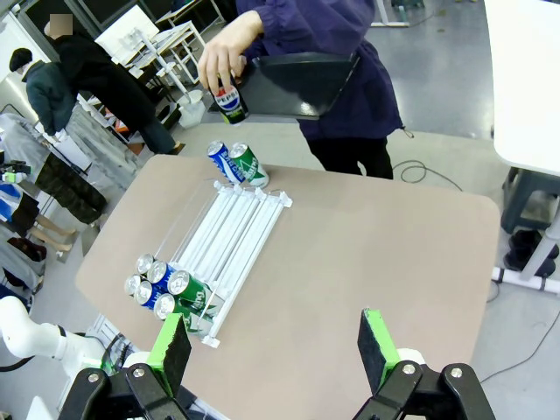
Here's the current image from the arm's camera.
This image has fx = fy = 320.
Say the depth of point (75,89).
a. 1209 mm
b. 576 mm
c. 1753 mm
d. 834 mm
c
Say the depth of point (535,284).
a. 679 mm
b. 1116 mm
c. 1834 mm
b
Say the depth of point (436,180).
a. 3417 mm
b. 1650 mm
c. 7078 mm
b
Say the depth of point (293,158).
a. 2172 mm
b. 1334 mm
a
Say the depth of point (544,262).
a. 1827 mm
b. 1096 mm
b
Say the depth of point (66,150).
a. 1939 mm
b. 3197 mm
b
